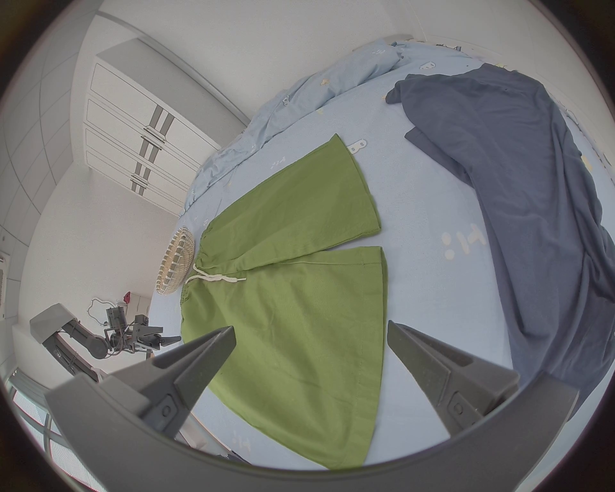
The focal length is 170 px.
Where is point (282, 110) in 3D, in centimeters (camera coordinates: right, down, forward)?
(-9.2, -51.7, 51.8)

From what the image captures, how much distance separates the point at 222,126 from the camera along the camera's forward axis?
3.819 feet

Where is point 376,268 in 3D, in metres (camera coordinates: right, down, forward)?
(0.074, 0.023, 0.169)

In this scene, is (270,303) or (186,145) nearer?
(270,303)

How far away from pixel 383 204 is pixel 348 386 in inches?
8.67

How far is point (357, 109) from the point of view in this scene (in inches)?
13.10

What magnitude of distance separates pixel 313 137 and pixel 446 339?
47.4 cm

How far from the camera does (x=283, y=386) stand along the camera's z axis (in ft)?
0.55

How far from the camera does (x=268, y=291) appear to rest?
24.4 cm

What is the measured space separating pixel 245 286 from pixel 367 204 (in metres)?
0.24

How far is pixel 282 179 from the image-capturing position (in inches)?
14.32

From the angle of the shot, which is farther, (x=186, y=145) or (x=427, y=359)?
(x=186, y=145)

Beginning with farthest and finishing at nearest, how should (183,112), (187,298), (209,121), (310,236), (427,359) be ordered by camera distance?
(209,121)
(183,112)
(187,298)
(310,236)
(427,359)

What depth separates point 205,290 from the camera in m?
0.35

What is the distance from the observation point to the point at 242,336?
0.23m

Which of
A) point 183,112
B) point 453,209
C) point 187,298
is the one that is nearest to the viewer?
point 453,209

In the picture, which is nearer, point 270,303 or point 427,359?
point 427,359

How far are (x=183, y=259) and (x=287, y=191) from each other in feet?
1.39

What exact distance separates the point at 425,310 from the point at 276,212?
10.81 inches

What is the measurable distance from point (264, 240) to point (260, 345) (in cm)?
16.5

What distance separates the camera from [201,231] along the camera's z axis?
23.51 inches

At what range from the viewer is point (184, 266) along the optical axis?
47.5cm

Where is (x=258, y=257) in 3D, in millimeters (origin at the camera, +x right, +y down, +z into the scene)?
(-82, 18, 272)
